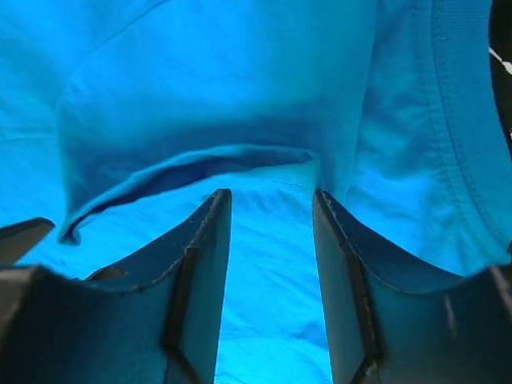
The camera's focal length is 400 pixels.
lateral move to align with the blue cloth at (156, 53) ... Left 5 cm
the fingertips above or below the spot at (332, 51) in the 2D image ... Below
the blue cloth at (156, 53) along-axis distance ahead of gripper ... 6 cm
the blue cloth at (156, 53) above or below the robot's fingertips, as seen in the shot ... Above
